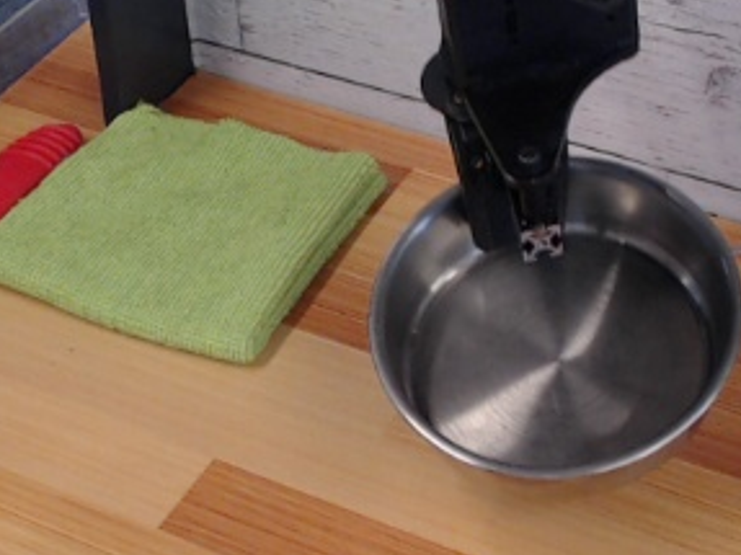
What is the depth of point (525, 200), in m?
0.39
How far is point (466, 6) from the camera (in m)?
0.38
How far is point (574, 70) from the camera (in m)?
0.39
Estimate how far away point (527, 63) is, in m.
0.39
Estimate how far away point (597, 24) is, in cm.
38.8
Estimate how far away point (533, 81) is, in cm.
39.1
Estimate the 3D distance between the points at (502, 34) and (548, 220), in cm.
4.7
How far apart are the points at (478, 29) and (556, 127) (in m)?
0.03
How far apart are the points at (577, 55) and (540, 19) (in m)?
0.02
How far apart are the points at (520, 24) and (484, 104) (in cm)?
2.1
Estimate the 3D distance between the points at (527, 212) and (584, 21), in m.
0.05
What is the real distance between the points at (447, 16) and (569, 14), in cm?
3.0
